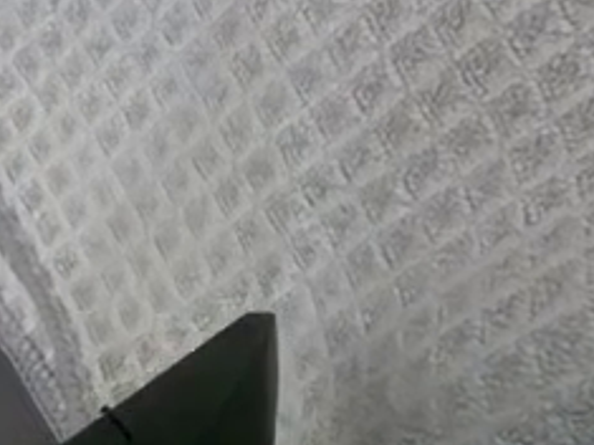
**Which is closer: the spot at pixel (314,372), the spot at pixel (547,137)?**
Looks like the spot at pixel (547,137).

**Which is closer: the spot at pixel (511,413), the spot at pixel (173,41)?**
Looks like the spot at pixel (511,413).

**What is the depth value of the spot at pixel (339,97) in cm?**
10.8 cm from the camera.

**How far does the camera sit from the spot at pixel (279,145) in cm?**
Somewhere near 11.5 cm.

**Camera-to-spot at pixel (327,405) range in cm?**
It's 11.4 cm away.

